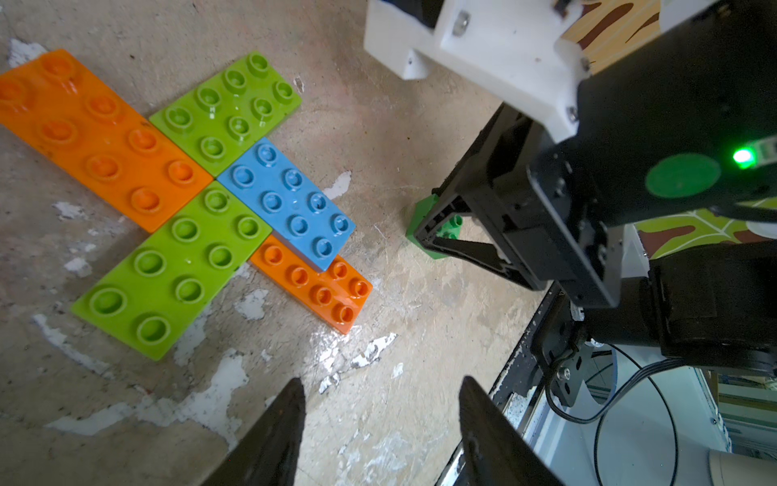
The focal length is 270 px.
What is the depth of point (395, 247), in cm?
19.3
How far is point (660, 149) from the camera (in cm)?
8.3
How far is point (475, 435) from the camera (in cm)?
8.0
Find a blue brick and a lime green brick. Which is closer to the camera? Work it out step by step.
Blue brick: pixel (263, 177), depth ≈ 13.4 cm
Lime green brick: pixel (152, 296), depth ≈ 10.2 cm
Depths: 10.2 < 13.4
Closer to the camera: lime green brick
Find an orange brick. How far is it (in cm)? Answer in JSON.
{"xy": [166, 174], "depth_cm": 11.2}
